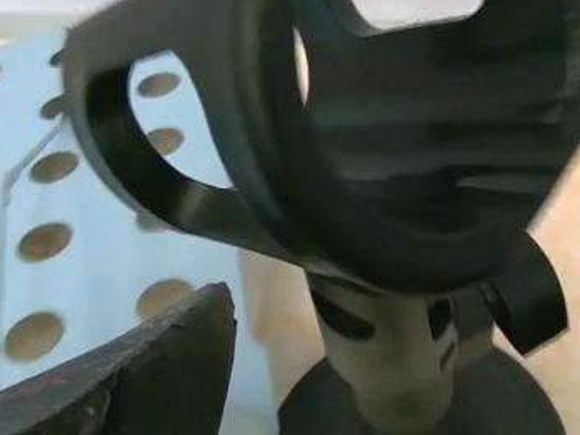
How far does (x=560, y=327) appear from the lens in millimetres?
135

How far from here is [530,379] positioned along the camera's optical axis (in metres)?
0.26

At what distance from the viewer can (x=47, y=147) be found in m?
0.32

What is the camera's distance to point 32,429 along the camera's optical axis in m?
0.08

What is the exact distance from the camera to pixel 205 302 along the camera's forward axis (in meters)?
0.13

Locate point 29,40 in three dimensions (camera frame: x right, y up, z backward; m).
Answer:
(-0.128, 0.089, -0.390)

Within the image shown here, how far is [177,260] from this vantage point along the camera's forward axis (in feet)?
0.86

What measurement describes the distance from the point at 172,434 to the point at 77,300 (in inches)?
5.95

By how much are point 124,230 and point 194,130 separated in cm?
5.6

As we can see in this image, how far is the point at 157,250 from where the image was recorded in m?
0.27

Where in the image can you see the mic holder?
(387, 129)

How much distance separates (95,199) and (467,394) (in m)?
0.16

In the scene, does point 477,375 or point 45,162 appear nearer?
point 477,375

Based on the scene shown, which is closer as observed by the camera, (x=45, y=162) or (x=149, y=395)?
(x=149, y=395)

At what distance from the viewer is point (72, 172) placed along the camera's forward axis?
30.4cm

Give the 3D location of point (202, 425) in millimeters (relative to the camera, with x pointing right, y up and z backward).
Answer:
(-14, -36, -132)
